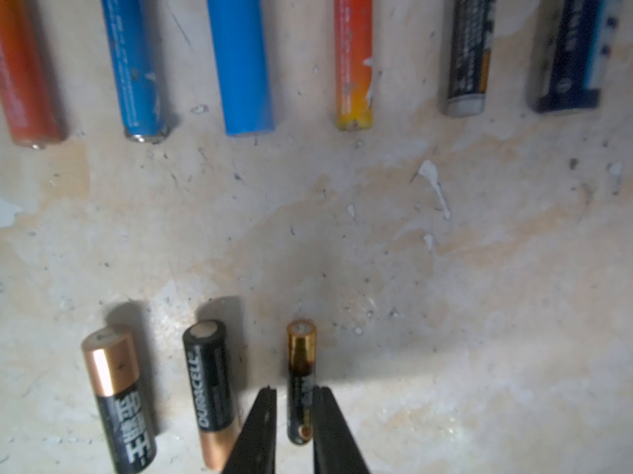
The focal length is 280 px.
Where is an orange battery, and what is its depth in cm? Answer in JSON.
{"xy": [3, 16], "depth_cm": 6.6}
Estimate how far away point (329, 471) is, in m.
0.061
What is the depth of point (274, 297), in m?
0.098
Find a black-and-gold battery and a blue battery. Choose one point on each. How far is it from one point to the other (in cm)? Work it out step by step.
Black-and-gold battery: pixel (109, 346), depth: about 8.6 cm
Blue battery: pixel (237, 23), depth: about 6.7 cm
Offset in the image plane: about 8.9 cm
Depth offset = 8.6 - 6.7 = 1.9 cm
Straight-line distance = sqrt(offset in the image plane^2 + depth offset^2) = sqrt(8.9^2 + 1.9^2) = 9.1 cm
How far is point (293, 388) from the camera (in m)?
0.097
